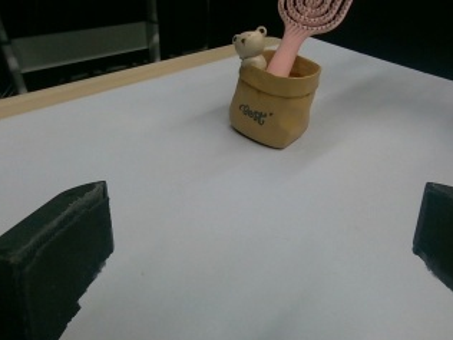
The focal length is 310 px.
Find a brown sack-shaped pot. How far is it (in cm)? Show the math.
Pixel: (270, 109)
Edges: (235, 89), (308, 107)
Size in pixels = sqrt((308 - 235)^2 + (107 - 89)^2) = 75 px
True size ≈ 7.4 cm
Distance = focal length * true size / size in pixels = 310 * 7.4 / 75 = 30.6 cm
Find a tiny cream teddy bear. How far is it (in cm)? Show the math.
Pixel: (248, 40)
Edges: (249, 32), (249, 65)
Size in pixels = 65 - 32 = 33 px
True size ≈ 2.9 cm
Distance = focal length * true size / size in pixels = 310 * 2.9 / 33 = 27.2 cm
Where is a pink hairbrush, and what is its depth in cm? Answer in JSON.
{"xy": [311, 17], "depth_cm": 30.1}
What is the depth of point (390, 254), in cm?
23.1
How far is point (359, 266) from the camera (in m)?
0.220
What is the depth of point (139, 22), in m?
1.736
